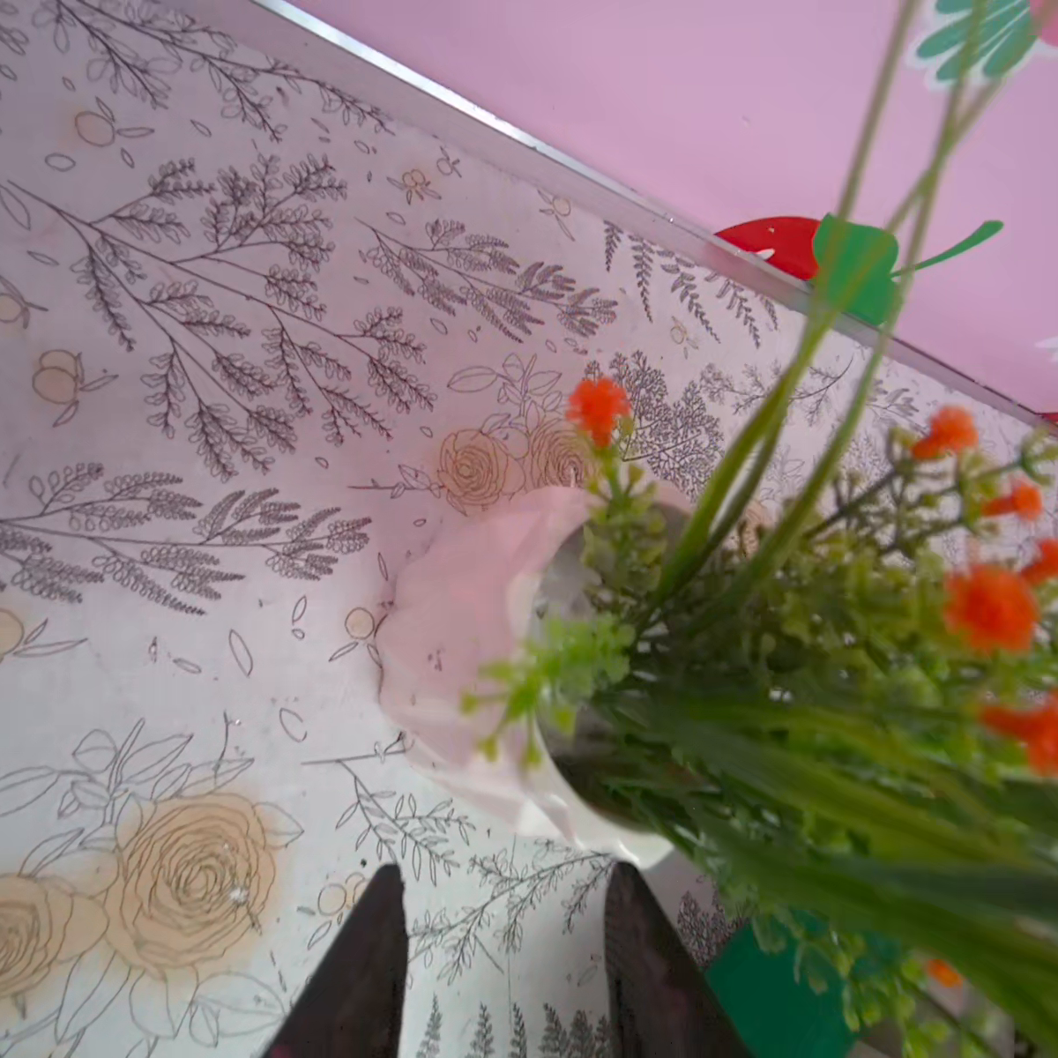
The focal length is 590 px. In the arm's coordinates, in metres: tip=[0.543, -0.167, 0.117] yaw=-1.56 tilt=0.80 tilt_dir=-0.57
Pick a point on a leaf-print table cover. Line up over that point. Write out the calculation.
Leaf-print table cover: at (131, 332)
Going straight down, the gripper lands at: (357, 777)
Gap right in the picture ~ -0.068 m
Gap up in the picture ~ 0.116 m
Picture right, in the arm's axes = (cos(yaw), sin(yaw)) = (cos(-1.56), sin(-1.56)) = (0.011, -1.000)
Picture up, in the arm's axes = (-sin(yaw), cos(yaw)) = (1.000, 0.011)
Move = gap right * picture right + gap up * picture up = -0.068 * (0.011, -1.000) + 0.116 * (1.000, 0.011) = (0.115, 0.069) m
New position = tip + move = (0.543, -0.167) + (0.115, 0.069) = (0.658, -0.098) m
Length of the move = sqrt(0.115**2 + 0.069**2) = 0.134 m
Lined up already (within 0.02 m)? 0.134 >= 0.02, so no
